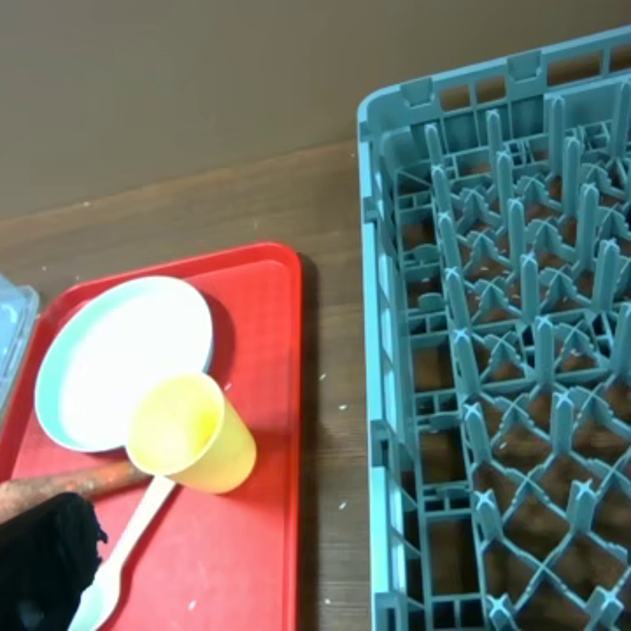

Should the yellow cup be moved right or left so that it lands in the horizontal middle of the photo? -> right
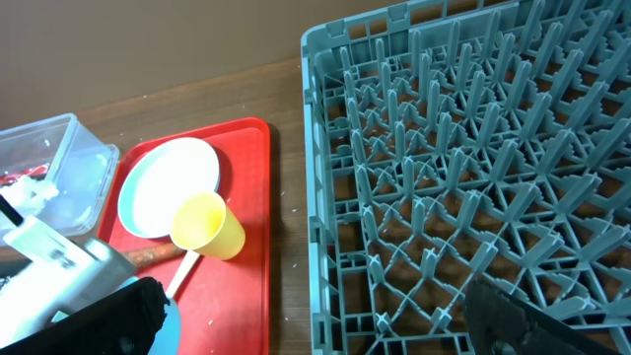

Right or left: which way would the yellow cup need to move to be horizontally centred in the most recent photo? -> right
